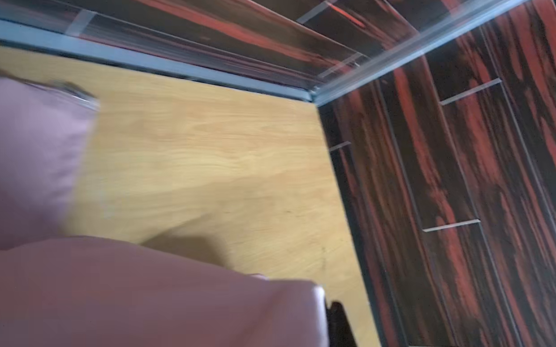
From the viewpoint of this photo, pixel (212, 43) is 444 millimetres away.
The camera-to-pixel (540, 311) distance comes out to 495 millimetres.
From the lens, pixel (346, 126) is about 718 millimetres away.
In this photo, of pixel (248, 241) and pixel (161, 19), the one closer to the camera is pixel (161, 19).
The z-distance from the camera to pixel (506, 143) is 503 millimetres.
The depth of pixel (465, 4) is 493 millimetres.
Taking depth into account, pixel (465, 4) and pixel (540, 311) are 530 millimetres apart.
